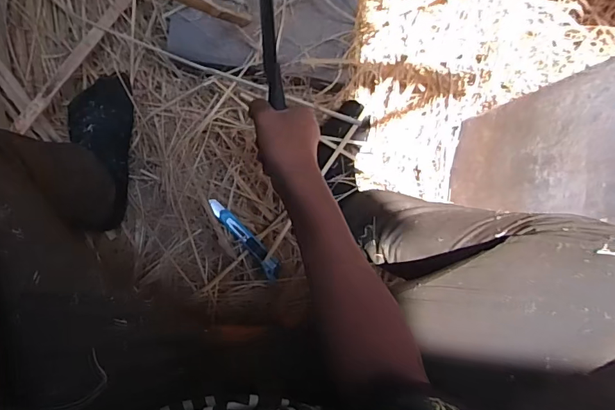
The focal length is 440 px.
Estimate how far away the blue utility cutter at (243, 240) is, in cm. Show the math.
Edge pixels: (211, 198), (277, 277)
Physical size parallel to the image plane ≈ 17.1 cm
Apparent size = √((277 − 211)² + (277 − 198)²) = 103 px
Depth = focal length × physical size / apparent size = 440 × 17.1 / 103 = 73.0 cm
